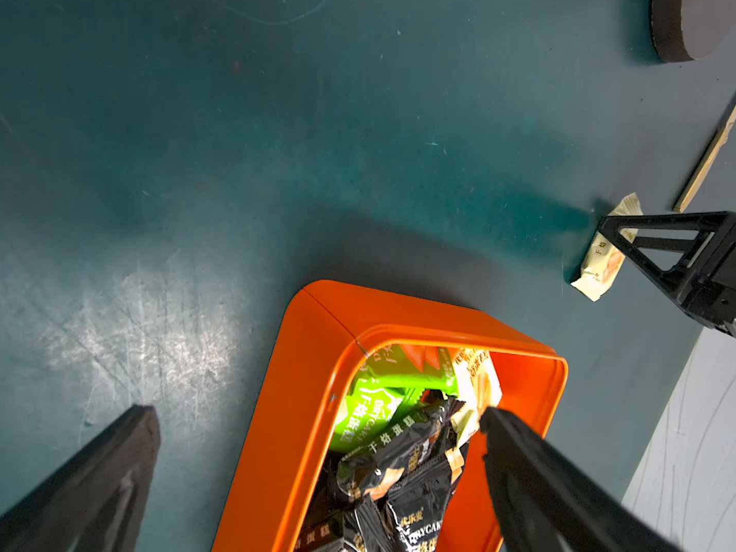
if the hand moves 3 cm straight ahead, does it still fall short of the black packet at <378, 463> -> Yes.
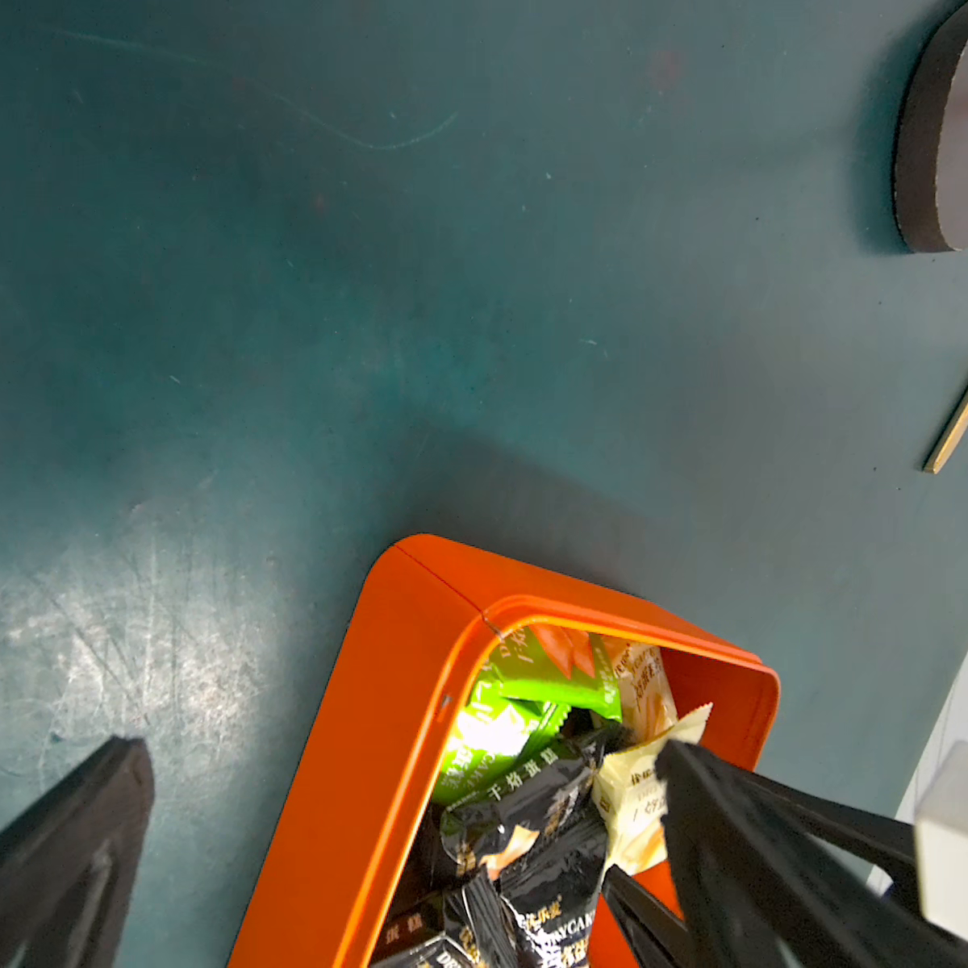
if the hand moves 3.3 cm straight ahead, does it still fall short of the green packet at <544, 663> -> Yes.
